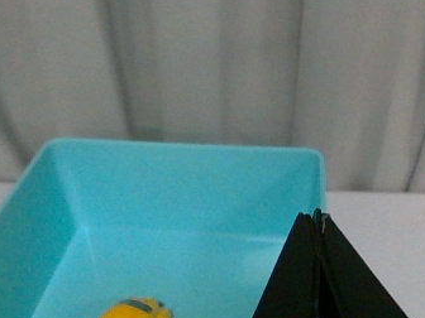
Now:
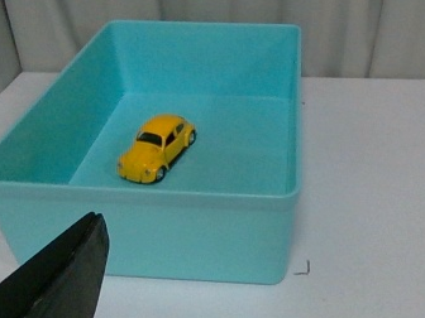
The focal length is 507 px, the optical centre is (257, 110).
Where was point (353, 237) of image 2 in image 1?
out of view
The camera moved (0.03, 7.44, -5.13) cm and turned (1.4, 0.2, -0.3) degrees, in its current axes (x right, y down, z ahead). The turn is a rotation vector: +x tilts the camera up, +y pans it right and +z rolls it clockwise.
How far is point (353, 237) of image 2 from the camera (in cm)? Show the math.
Same point in image 1: out of view, so can't triangulate
Depth by eye ≈ 44.9 cm
